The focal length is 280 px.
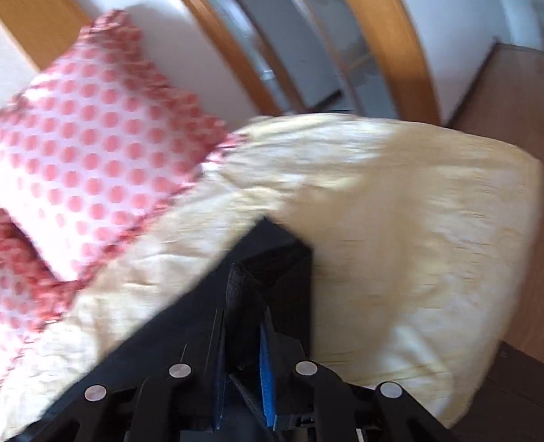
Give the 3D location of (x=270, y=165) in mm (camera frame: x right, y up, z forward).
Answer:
(-1, 71, 348)

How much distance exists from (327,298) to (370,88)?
4.627 ft

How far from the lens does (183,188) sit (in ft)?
1.449

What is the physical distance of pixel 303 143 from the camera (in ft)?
1.143

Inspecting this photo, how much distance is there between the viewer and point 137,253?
1.219 feet

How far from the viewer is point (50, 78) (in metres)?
0.322

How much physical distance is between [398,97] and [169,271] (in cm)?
149.3

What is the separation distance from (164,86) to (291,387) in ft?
1.819

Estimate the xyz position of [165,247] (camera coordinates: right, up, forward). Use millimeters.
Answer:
(-136, -32, 334)

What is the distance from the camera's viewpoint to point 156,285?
280 mm

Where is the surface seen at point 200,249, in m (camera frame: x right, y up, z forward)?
(-0.077, -0.030, 0.290)

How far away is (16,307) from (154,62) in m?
0.585

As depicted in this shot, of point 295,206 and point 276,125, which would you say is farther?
point 276,125

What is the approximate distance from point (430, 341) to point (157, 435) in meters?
0.133

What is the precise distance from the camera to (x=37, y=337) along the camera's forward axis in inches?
14.33

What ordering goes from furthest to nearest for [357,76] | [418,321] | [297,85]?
[297,85]
[357,76]
[418,321]

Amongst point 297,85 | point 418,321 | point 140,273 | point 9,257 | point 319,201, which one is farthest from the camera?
point 297,85

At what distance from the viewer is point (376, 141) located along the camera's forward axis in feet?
0.891

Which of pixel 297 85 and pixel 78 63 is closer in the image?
pixel 78 63

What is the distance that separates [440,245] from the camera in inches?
6.11

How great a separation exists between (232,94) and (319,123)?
0.348 meters

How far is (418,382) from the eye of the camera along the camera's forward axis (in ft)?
0.348

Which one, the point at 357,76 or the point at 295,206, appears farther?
the point at 357,76
